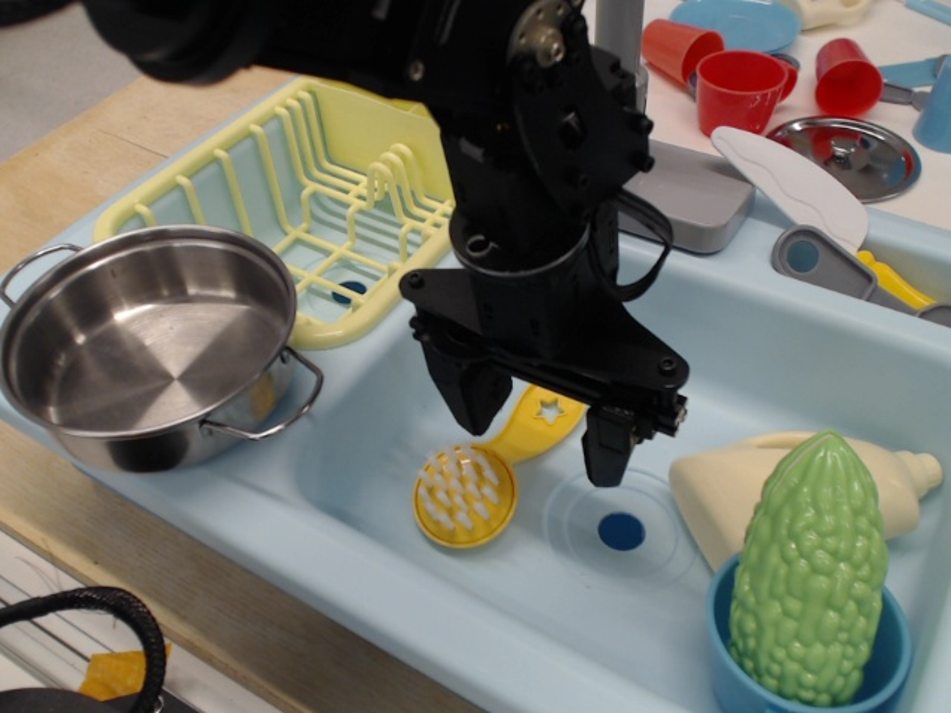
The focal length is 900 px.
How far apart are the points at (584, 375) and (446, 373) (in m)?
0.050
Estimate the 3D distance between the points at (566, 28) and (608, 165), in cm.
4.4
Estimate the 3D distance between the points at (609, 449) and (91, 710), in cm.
17.5
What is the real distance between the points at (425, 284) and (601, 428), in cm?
7.6
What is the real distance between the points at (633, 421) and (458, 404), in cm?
7.3
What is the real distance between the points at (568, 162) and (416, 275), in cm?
10.1
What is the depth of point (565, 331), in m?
0.274
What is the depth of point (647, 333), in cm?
27.8
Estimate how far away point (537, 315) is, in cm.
26.3
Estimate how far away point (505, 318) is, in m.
0.273
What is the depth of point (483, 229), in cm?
24.8
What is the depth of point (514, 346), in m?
0.282
